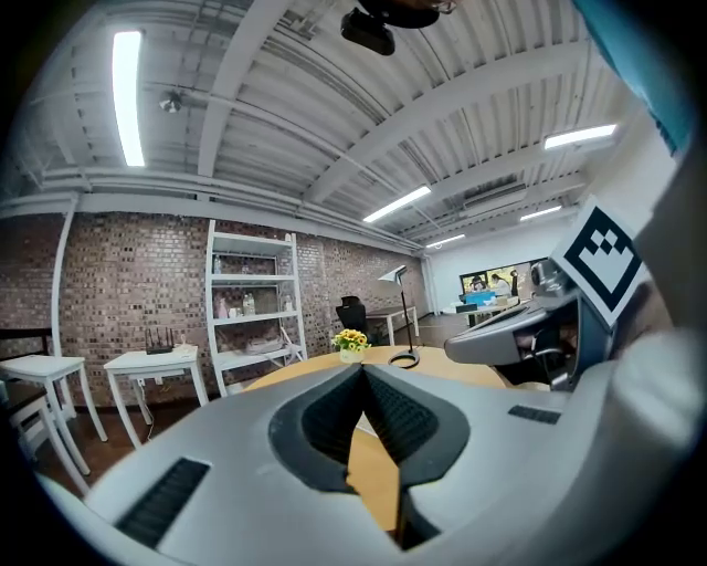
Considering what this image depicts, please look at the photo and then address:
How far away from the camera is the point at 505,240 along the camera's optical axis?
4.601m

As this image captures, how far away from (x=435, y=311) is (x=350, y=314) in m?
5.238

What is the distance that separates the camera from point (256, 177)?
2.095 meters

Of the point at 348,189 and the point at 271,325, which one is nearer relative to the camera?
the point at 271,325

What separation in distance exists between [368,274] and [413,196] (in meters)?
2.306

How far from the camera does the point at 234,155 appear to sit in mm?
1578

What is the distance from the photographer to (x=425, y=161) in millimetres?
2243

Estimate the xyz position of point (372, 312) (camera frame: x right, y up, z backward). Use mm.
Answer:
(360, -760, -3714)

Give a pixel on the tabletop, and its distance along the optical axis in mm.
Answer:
[441,369], 597 mm

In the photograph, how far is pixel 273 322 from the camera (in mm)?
2310

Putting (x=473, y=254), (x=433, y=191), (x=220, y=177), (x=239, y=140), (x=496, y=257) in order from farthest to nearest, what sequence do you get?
(x=473, y=254) → (x=496, y=257) → (x=433, y=191) → (x=220, y=177) → (x=239, y=140)

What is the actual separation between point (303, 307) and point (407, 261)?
4.430 meters

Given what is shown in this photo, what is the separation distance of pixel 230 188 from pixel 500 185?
5136 mm

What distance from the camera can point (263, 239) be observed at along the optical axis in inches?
69.49

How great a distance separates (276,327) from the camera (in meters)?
2.328

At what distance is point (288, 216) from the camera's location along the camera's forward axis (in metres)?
2.788

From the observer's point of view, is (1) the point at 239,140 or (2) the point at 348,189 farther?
(2) the point at 348,189

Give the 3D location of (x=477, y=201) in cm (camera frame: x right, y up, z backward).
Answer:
(267.1, 170.2, -303.9)
